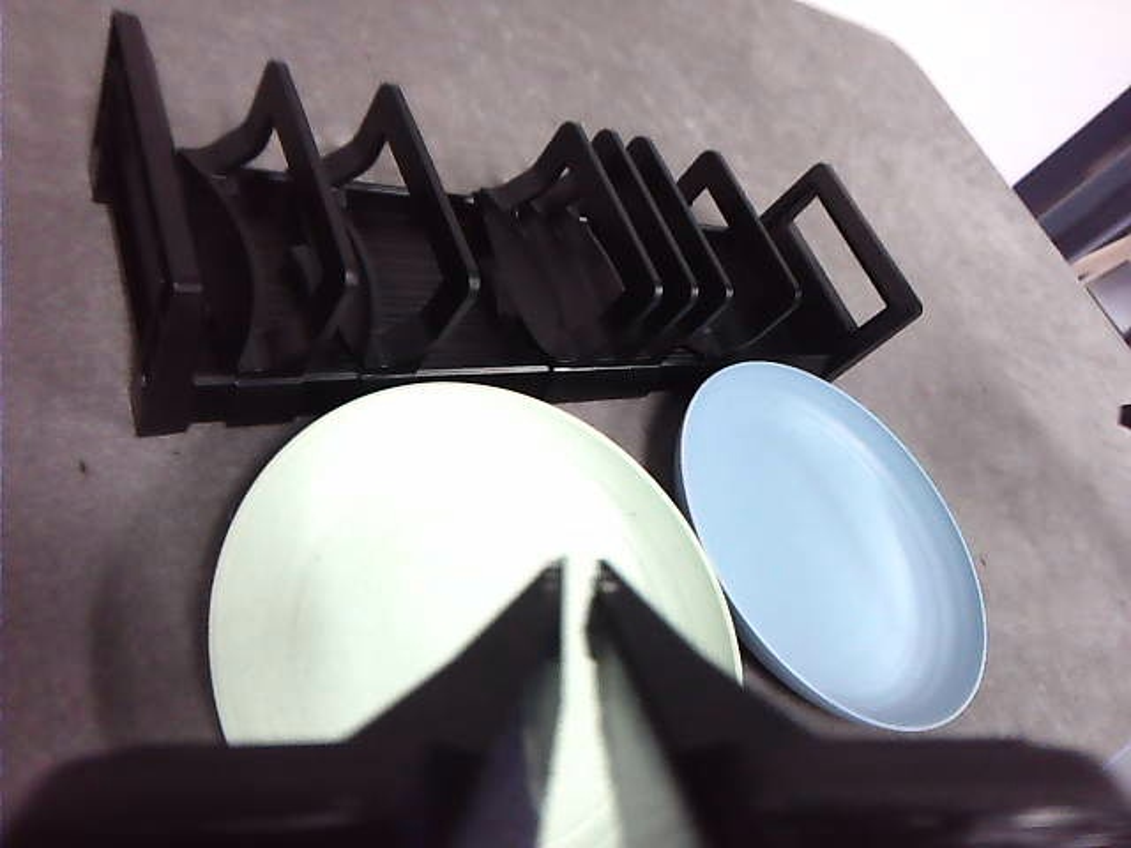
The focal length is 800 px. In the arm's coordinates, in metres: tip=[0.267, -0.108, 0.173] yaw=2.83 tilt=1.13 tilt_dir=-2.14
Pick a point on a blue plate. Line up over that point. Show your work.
Blue plate: at (831, 537)
Going straight down, the gripper lands at: (321, 828)
Error right in the image ≈ 0.244 m
Error up in the image ≈ 0.173 m
Image right, in the arm's axes = (cos(yaw), sin(yaw)) = (cos(2.83), sin(2.83)) = (-0.952, 0.307)
Image up, in the arm's axes = (-sin(yaw), cos(yaw)) = (-0.307, -0.952)
Move = error right * image right + error up * image up = 0.244 * (-0.952, 0.307) + 0.173 * (-0.307, -0.952) = (-0.285, -0.090) m
New position = tip + move = (0.267, -0.108) + (-0.285, -0.090) = (-0.018, -0.198) m
Distance to move = sqrt((-0.285)^2 + (-0.090)^2) = 0.299 m
Lined up already (within 0.02 m)? 0.299 >= 0.02, so no
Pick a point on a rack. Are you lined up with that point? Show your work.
Rack: at (523, 304)
Going straight down, the gripper lands at: (321, 828)
Error right in the image ≈ 0.043 m
Error up in the image ≈ 0.230 m
Image right, in the arm's axes = (cos(yaw), sin(yaw)) = (cos(2.83), sin(2.83)) = (-0.952, 0.307)
Image up, in the arm's axes = (-sin(yaw), cos(yaw)) = (-0.307, -0.952)
Move = error right * image right + error up * image up = 0.043 * (-0.952, 0.307) + 0.230 * (-0.307, -0.952) = (-0.112, -0.206) m
New position = tip + move = (0.267, -0.108) + (-0.112, -0.206) = (0.155, -0.314) m
Distance to move = sqrt((-0.112)^2 + (-0.206)^2) = 0.234 m
Lined up (within 0.02 m)? 0.234 >= 0.02, so no
